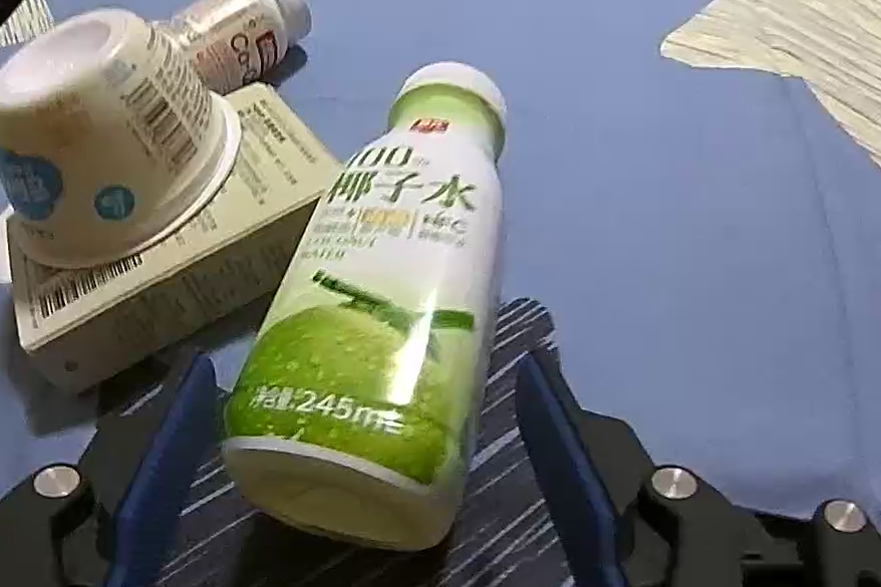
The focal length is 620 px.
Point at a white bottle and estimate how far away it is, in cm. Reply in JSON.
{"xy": [355, 401], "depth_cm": 11.3}
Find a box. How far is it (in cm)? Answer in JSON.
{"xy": [87, 324], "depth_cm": 17.5}
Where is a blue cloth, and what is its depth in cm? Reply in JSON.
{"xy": [801, 329], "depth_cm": 15.8}
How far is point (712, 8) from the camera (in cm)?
27.9
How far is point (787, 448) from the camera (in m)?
0.135
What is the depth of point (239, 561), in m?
0.145
